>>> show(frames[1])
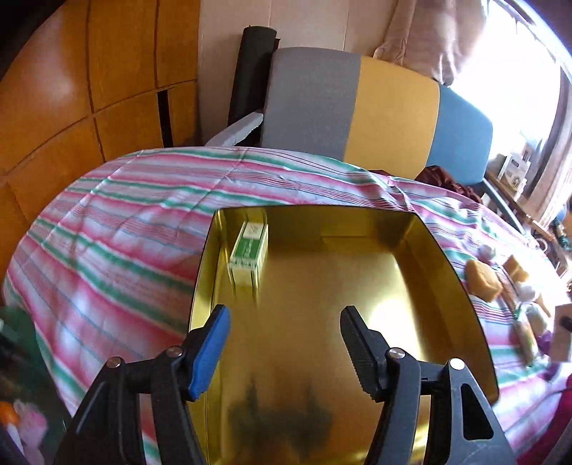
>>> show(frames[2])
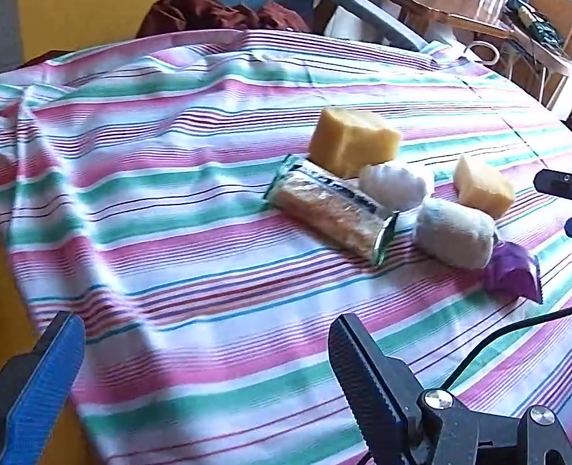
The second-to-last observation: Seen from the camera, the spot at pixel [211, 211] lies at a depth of 12.8in.
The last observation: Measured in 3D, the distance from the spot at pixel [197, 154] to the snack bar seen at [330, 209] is 4.9in.
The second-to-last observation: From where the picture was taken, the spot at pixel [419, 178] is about 24.2in away.
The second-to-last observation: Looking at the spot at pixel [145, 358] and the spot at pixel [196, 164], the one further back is the spot at pixel [196, 164].
